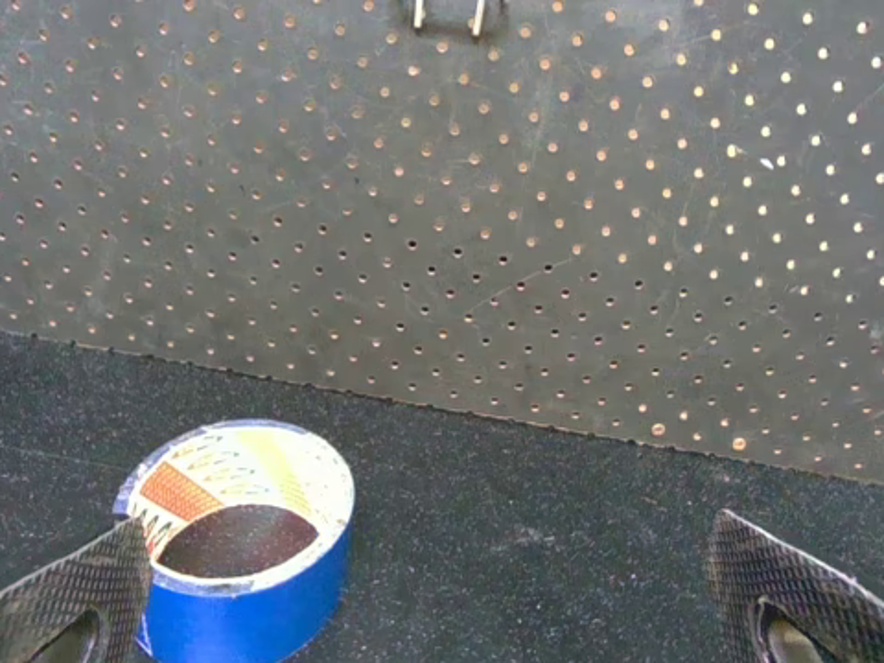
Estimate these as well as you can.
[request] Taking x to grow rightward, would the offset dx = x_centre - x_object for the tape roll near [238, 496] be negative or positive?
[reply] positive
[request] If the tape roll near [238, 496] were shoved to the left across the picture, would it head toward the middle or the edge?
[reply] the edge
